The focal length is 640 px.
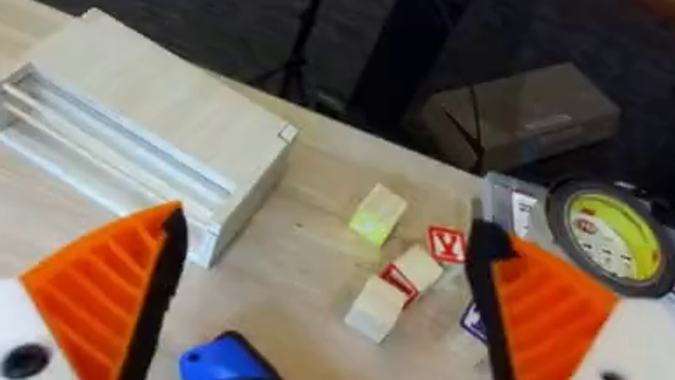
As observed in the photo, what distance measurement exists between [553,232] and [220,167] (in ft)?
0.814

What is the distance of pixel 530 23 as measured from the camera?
251.6cm

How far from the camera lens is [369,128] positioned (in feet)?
5.572

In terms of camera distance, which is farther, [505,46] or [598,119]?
[505,46]

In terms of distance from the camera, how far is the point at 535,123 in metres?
1.927

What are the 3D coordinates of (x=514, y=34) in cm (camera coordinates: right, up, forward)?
(66.0, 58.5, 243.0)

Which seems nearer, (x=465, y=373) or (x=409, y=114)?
(x=465, y=373)

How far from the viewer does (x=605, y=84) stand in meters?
2.409

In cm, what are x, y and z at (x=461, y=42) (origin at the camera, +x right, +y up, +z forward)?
(43.9, 52.3, 229.6)

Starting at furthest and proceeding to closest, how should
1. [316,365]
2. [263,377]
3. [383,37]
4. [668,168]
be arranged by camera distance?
[668,168]
[383,37]
[316,365]
[263,377]

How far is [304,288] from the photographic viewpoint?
45.5cm

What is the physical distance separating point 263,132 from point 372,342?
167 mm

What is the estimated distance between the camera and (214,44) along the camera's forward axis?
186.8cm

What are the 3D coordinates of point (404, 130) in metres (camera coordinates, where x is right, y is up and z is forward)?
(0.191, 0.173, 1.866)

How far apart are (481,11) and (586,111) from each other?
25.37 inches

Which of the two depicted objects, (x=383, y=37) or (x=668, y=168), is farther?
(x=668, y=168)

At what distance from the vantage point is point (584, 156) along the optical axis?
211.4cm

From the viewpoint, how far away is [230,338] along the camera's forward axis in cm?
37.9

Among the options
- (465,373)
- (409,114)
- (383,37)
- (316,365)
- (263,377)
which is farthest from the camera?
(409,114)

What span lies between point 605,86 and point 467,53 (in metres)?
0.563

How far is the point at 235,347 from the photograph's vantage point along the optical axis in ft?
1.235

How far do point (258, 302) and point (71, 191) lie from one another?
15.2cm

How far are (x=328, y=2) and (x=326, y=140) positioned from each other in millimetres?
1745
